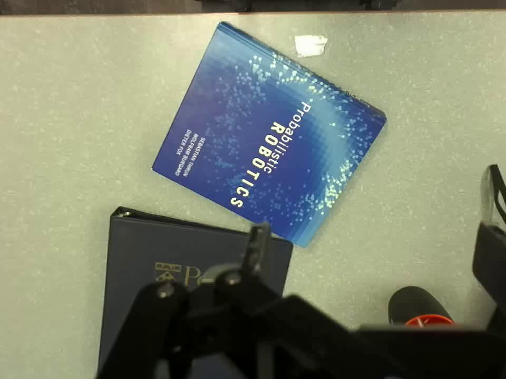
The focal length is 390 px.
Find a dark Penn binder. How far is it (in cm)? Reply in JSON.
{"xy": [162, 248], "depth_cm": 55.7}
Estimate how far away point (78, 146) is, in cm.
54.0
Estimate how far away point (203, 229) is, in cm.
55.8
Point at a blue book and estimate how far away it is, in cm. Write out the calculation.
Pixel: (272, 135)
Endpoints: (185, 94), (348, 181)
Size in pixels = √((348 − 185)² + (181 − 94)²) = 185 px
Actual size ≈ 23.5 cm
Depth = focal length × actual size ÷ size in pixels = 390 × 23.5 ÷ 185 = 49.5 cm
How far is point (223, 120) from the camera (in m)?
0.492
